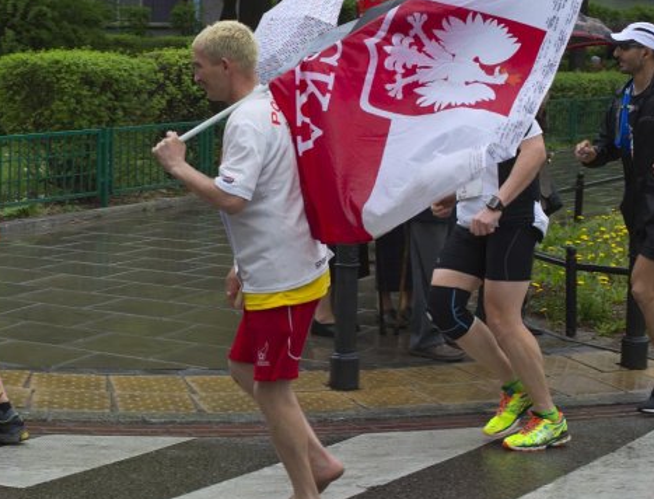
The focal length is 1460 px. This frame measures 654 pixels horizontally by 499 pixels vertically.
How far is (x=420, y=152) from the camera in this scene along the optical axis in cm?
523

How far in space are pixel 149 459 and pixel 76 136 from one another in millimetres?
8820

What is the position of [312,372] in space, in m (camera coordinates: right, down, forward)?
(-0.08, 0.66, 7.85)

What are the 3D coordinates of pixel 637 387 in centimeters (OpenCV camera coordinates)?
(161, 71, 765)

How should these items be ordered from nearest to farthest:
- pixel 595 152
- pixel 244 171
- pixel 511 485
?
pixel 244 171 → pixel 511 485 → pixel 595 152

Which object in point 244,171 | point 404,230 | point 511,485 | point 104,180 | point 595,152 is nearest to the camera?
point 244,171

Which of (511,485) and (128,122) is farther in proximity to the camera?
(128,122)

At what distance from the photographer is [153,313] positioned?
9372mm

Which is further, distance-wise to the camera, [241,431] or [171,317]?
[171,317]

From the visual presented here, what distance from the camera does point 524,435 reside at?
641 centimetres

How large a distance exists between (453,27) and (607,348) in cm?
374

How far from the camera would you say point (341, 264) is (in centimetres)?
764

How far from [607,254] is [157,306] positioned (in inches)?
142

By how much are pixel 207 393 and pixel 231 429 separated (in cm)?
59

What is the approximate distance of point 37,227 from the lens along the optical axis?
13201 mm

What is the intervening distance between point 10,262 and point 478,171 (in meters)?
6.76

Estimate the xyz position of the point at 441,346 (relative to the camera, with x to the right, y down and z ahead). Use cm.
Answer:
(65, 55, 835)

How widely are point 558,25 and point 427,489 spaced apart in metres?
1.86

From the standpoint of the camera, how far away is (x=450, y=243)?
6629 millimetres

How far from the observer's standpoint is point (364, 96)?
5.22 metres

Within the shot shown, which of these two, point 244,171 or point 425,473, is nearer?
point 244,171

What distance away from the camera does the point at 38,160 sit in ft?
46.1

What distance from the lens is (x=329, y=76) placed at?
5155 millimetres
